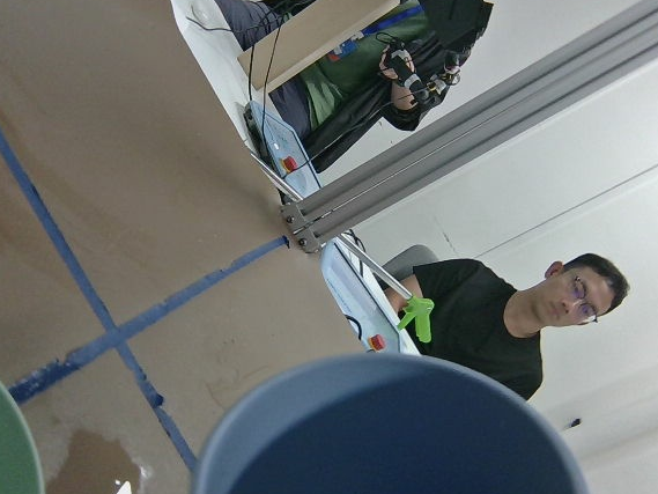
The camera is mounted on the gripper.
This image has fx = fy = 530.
Roughly how much farther back than pixel (338, 187) is pixel (501, 325)? Give it in meters. approximately 1.0 meters
What is the distance between pixel (511, 116) and pixel (501, 325), measured point to point? Give it in meters. approximately 1.1 meters
Taking pixel (287, 56) as the reference, how far behind it is pixel (339, 116) in depth? Give it in meters. approximately 0.3 meters
What's the range from the camera to pixel (533, 326)? Give it in meters. approximately 1.6 meters
Is pixel (24, 376) more remote from the camera than pixel (511, 116)? Reply YES or NO. NO
